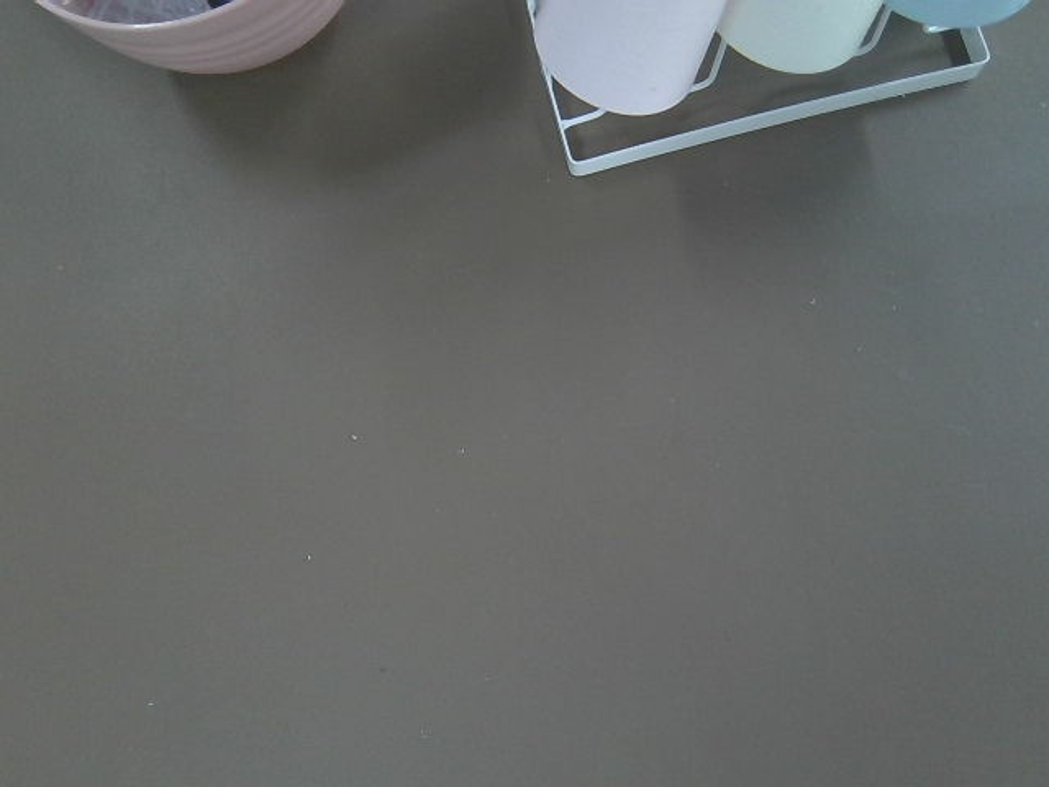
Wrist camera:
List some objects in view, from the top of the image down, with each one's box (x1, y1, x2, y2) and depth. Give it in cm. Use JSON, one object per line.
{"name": "white cup", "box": [36, 0, 344, 74], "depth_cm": 37.9}
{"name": "white cup", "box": [534, 0, 724, 115], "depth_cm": 30.5}
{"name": "white metal cup rack", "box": [543, 8, 990, 175], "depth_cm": 41.4}

